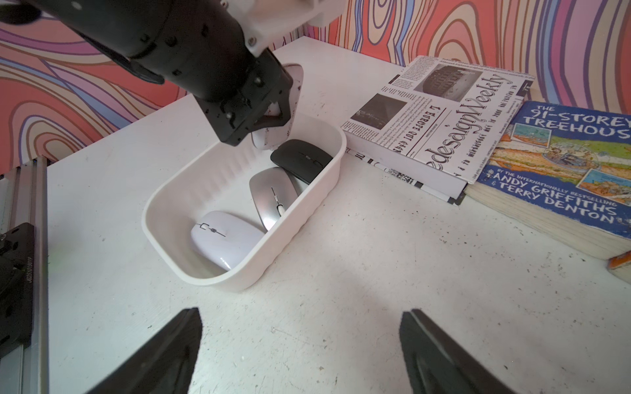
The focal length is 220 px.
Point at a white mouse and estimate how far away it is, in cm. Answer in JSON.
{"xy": [224, 237], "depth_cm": 26.8}
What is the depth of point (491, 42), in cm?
38.7
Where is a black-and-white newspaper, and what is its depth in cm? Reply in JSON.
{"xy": [439, 115], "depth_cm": 32.0}
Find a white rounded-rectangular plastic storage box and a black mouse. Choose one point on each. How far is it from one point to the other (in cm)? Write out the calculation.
White rounded-rectangular plastic storage box: at (209, 186), depth ≈ 33.8 cm
Black mouse: at (296, 156), depth ≈ 33.6 cm
Gap in the image plane ≈ 14.0 cm
Depth gap = 33.8 - 33.6 = 0.2 cm
Straight-line distance = √(gap in the image plane² + depth gap²) = √(14.0² + 0.2²) = 14.0 cm
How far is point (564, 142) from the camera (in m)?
0.276
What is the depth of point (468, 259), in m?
0.239
